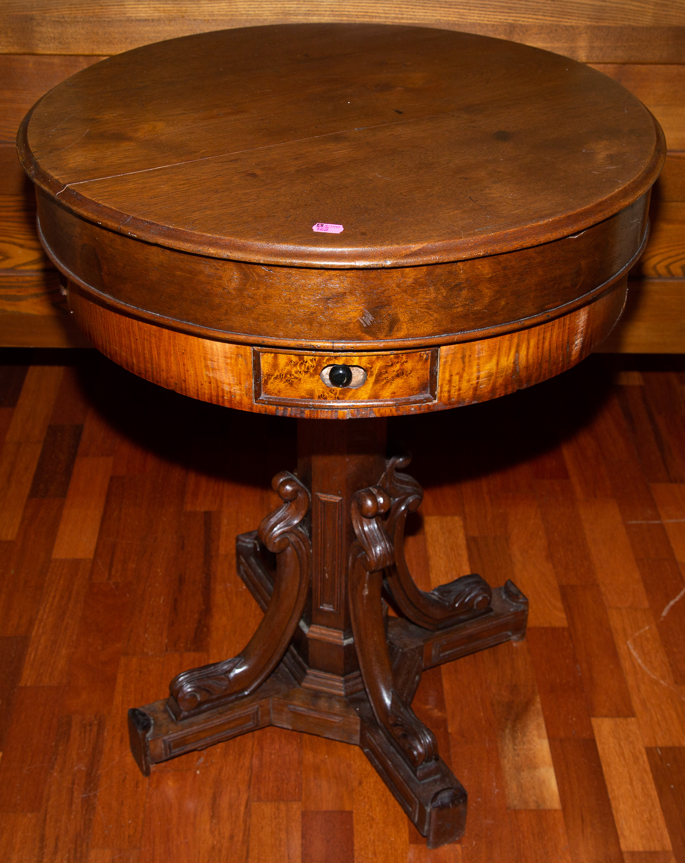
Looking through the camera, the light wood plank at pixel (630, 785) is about 1.84 m away.
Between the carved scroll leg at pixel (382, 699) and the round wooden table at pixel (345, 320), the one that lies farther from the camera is the carved scroll leg.
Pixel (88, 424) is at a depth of 2.41 m.
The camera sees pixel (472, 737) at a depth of 1.90 m.
